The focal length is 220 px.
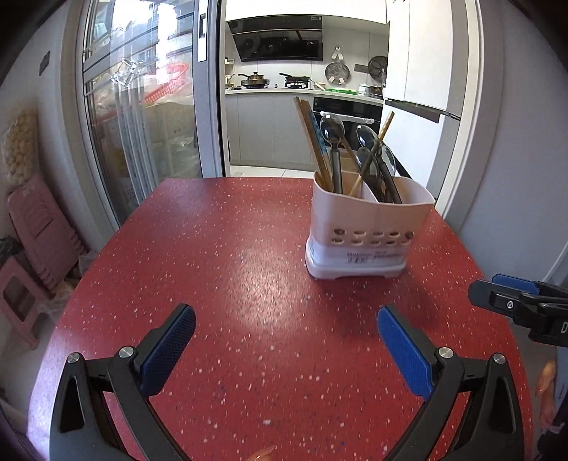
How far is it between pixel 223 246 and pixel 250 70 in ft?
7.869

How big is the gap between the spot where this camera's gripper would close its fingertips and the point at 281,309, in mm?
141

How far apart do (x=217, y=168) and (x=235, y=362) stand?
528 millimetres

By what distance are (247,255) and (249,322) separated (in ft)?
0.389

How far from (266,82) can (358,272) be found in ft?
7.039

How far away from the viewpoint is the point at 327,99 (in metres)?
1.534

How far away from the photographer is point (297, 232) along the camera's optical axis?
0.383 meters

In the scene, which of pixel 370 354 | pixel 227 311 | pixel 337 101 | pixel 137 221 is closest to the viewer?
pixel 370 354

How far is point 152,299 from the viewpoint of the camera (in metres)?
0.259

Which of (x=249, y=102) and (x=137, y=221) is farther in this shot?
(x=249, y=102)

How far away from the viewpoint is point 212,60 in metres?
0.381

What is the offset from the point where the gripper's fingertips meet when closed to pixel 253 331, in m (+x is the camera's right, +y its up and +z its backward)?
(-0.038, -0.068, -0.108)

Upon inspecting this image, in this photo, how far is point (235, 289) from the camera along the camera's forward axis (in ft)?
0.934

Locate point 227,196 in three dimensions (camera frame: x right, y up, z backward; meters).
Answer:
(-0.135, 0.106, -0.481)

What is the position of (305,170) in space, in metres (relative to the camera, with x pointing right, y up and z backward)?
(0.176, 0.687, -2.002)

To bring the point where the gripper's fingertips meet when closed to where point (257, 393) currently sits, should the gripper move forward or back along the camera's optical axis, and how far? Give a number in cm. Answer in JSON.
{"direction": "forward", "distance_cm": 5.0}

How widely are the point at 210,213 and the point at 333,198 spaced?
28.9 cm

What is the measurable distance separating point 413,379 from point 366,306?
211 millimetres

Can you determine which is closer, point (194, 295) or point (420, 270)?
point (194, 295)

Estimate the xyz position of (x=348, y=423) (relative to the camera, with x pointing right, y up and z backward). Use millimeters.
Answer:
(60, -177, -154)

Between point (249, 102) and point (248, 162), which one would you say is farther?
point (248, 162)

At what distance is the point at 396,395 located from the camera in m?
0.171

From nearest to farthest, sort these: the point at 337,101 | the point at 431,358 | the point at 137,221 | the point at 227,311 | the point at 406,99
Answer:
the point at 431,358
the point at 227,311
the point at 137,221
the point at 406,99
the point at 337,101

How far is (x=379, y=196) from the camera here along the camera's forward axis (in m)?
0.265

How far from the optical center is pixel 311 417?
16.1 centimetres

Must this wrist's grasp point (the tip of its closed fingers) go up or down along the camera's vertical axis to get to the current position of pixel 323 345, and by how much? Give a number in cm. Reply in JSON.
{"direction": "down", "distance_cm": 8.1}

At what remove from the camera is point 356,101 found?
4.913 ft
